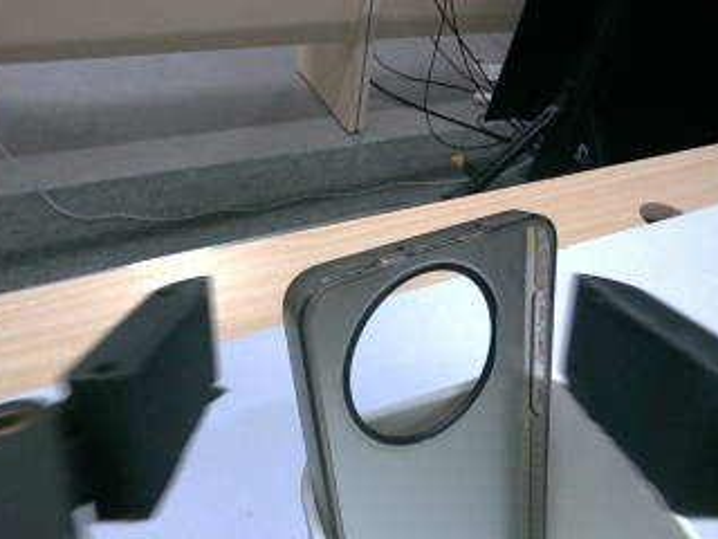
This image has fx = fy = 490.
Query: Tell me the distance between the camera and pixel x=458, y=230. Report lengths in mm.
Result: 130 millimeters
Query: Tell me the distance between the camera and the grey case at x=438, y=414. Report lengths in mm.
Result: 149 millimeters
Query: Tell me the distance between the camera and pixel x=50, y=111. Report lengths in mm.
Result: 1723 millimeters
